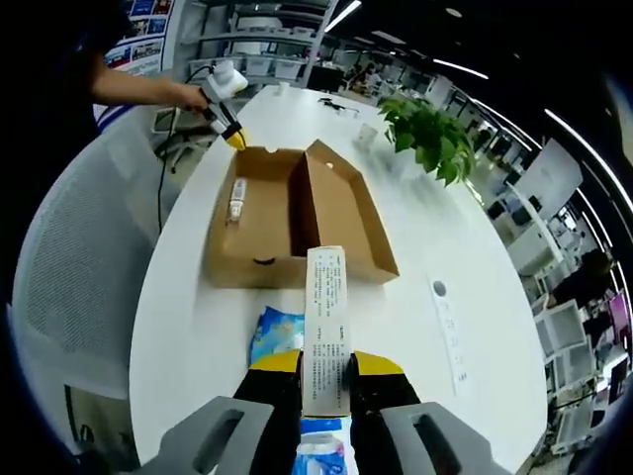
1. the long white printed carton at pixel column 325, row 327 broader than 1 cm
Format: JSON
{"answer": true}
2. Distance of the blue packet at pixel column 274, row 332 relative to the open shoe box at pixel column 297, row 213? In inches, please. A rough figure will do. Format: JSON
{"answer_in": 10}
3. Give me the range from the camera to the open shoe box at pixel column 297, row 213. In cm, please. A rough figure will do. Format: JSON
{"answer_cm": 42}
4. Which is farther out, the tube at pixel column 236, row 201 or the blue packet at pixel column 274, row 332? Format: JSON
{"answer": "tube"}
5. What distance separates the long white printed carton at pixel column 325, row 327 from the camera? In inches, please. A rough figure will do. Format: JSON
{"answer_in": 5}
